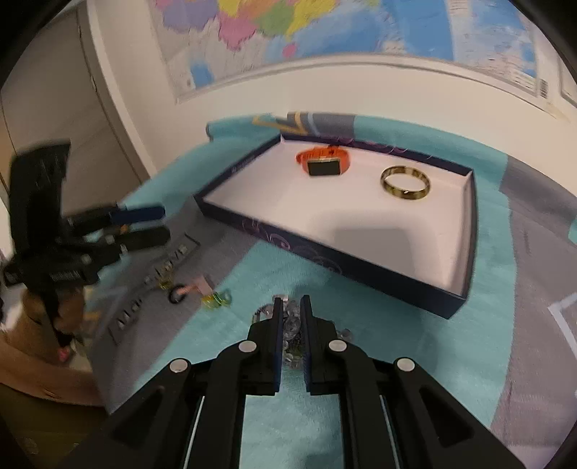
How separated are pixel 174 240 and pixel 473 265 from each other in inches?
12.20

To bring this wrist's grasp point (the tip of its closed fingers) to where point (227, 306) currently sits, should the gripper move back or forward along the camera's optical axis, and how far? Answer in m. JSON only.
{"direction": "forward", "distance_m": 0.048}

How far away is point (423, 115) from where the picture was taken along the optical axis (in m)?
0.239

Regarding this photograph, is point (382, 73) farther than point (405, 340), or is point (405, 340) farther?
point (382, 73)

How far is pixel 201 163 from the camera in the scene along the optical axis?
16.16 inches

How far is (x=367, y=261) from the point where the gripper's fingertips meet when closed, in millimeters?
59

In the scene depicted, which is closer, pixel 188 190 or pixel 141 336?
pixel 141 336

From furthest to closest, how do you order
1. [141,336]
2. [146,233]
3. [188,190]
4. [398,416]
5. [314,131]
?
[314,131] → [188,190] → [141,336] → [146,233] → [398,416]

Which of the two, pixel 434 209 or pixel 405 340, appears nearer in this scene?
pixel 405 340

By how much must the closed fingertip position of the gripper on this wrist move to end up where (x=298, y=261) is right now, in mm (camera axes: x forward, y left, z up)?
(64, -6, 27)

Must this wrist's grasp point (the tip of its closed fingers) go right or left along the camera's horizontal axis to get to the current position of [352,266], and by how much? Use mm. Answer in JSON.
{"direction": "right", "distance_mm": 44}

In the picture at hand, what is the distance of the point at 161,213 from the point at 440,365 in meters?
0.273

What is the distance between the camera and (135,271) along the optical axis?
234mm

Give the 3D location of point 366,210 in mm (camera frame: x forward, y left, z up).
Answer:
(213, -78, 40)

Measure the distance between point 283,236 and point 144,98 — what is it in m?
1.055

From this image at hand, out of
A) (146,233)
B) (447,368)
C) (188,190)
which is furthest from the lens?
(188,190)

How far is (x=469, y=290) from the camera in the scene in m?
0.106

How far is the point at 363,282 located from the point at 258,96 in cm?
44.6

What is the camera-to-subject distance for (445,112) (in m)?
0.211

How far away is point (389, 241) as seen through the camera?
0.600ft

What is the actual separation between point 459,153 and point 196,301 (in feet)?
1.240

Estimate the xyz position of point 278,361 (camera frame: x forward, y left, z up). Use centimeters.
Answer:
(7.5, 0.4, -4.1)

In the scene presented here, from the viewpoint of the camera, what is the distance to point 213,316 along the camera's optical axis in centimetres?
17.4

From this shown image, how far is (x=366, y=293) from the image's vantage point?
15.8 centimetres

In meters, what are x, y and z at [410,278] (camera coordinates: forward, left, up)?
(0.124, -0.076, -0.018)

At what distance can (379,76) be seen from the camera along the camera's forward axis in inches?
9.32

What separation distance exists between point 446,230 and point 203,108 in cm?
66.6
